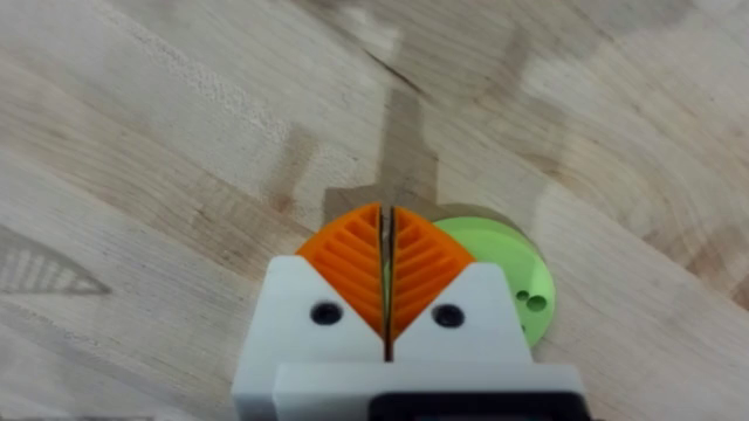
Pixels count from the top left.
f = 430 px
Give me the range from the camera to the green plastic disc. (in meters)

0.217

